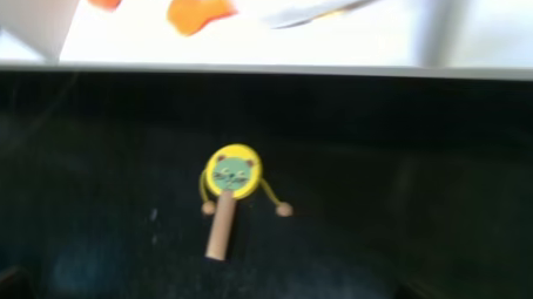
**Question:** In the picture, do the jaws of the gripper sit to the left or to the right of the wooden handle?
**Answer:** right

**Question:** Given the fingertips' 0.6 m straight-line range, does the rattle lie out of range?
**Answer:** no

